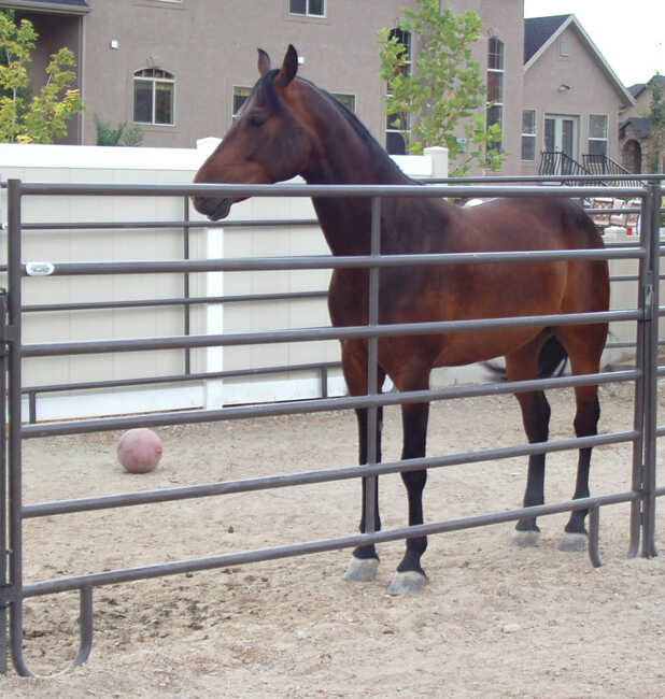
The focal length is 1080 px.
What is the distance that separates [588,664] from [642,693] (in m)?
0.24

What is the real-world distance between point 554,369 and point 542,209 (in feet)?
2.67

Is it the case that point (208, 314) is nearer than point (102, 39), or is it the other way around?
point (208, 314)

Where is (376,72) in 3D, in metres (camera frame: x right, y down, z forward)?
(1.14, -7.25, 28.27)

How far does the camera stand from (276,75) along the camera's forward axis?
4.13 m

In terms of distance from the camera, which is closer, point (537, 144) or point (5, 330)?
point (5, 330)

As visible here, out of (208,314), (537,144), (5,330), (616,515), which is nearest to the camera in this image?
(5,330)

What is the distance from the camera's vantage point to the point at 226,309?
8.20 meters

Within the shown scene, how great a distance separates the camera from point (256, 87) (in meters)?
4.09

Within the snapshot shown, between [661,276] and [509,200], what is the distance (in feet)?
2.48

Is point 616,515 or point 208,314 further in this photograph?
point 208,314

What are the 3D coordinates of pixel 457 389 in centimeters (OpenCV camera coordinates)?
(45, 15, 390)

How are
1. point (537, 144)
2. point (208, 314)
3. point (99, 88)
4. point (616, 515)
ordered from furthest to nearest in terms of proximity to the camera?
point (537, 144)
point (99, 88)
point (208, 314)
point (616, 515)

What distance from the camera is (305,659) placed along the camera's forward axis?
3.32 meters

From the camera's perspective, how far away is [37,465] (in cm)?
659

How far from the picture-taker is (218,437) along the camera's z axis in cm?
736

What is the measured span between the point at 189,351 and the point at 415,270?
4.11m

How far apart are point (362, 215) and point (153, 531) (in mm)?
1877

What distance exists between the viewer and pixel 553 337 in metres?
5.13

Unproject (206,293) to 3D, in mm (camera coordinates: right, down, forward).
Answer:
(-947, -423, 8094)

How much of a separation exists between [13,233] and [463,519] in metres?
1.92

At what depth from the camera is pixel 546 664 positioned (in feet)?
10.9

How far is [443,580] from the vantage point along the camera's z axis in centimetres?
422
